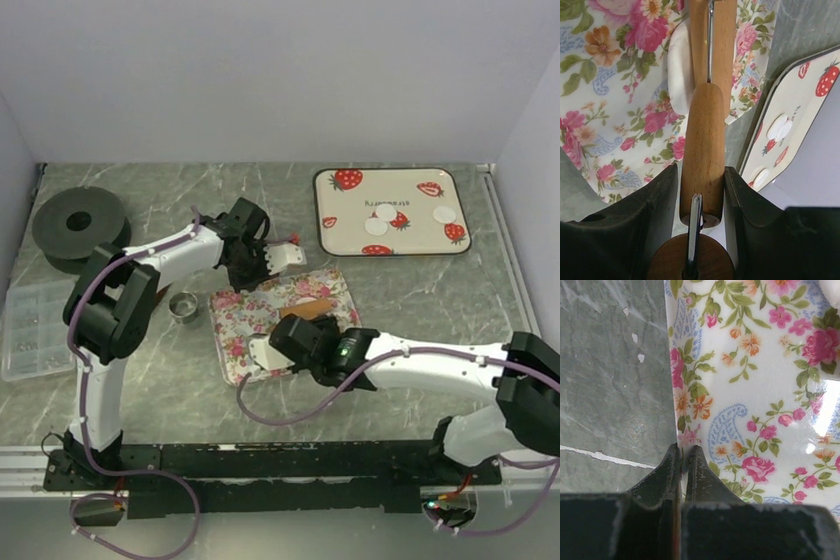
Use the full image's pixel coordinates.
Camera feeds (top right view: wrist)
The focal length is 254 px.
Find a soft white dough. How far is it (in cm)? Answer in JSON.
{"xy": [677, 63], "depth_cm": 19.8}
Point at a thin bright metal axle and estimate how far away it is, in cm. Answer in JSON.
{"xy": [710, 35], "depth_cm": 16.4}
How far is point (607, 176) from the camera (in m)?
0.224
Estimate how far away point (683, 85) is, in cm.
20.8
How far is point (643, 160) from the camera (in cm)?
24.9
